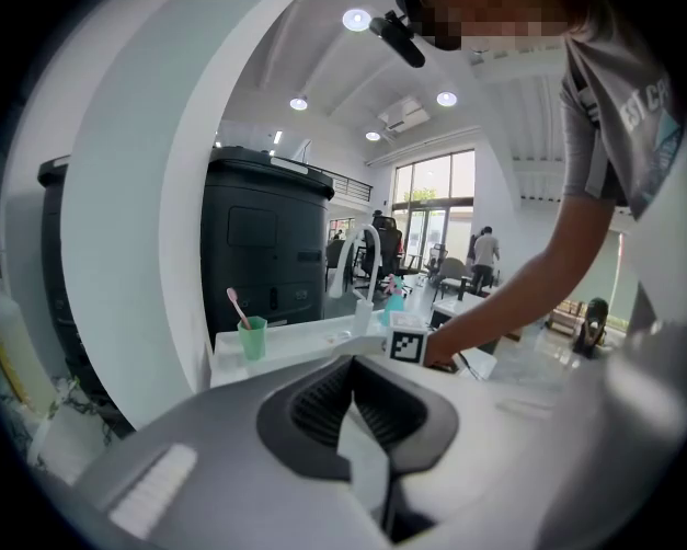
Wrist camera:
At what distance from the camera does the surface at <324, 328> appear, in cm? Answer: around 54.3 cm
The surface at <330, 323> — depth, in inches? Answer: around 22.1 in
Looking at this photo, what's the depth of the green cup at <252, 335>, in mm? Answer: around 340 mm
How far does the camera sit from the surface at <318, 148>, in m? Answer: around 5.027 m
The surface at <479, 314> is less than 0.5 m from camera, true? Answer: yep
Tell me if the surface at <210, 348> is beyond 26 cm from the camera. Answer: yep
